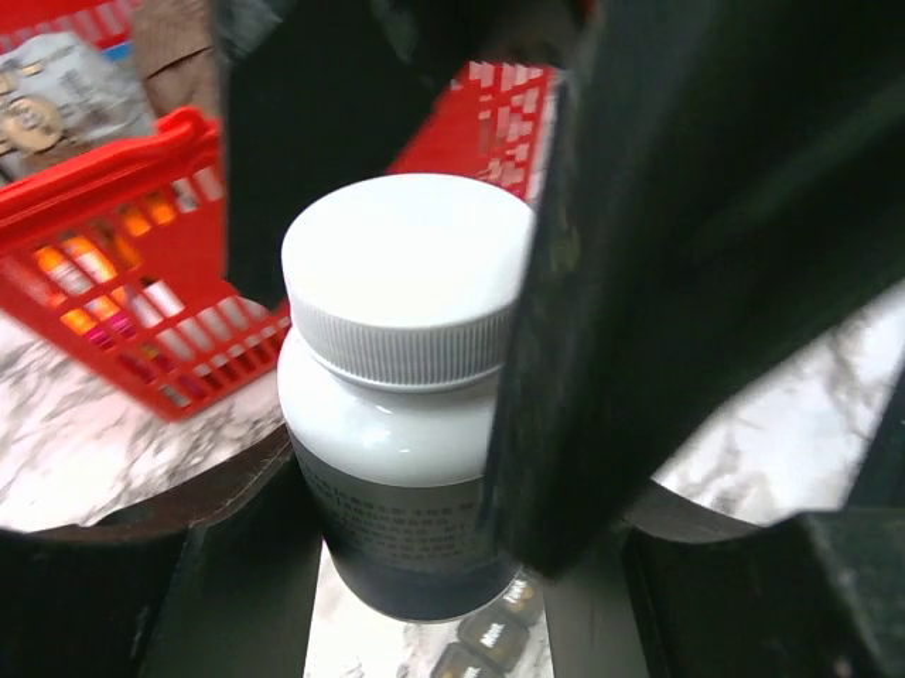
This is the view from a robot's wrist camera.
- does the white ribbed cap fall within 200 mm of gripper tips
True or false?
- True
